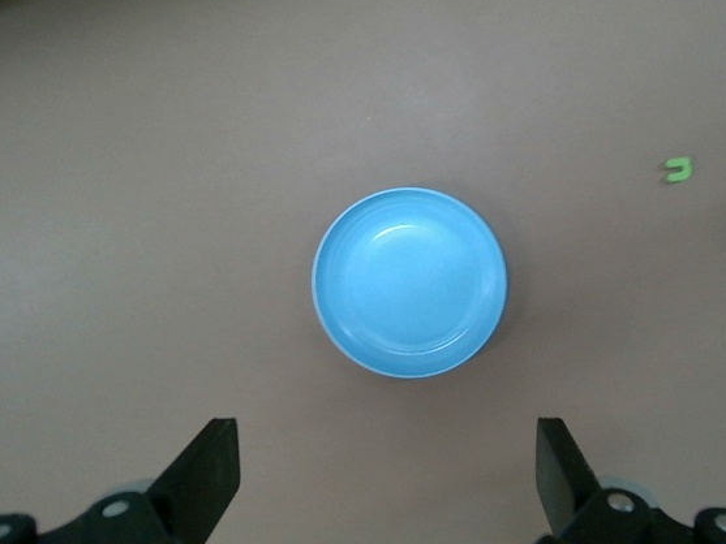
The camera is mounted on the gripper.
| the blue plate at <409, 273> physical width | 19.9 cm |
